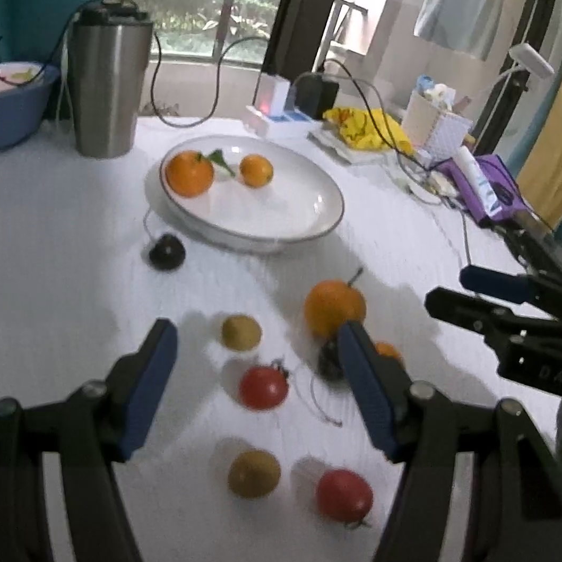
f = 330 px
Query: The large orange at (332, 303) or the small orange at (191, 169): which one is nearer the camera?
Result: The large orange, it seems.
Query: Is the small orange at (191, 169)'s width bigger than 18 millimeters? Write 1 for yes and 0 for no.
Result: 1
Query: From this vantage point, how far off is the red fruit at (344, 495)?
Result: Around 120 millimeters.
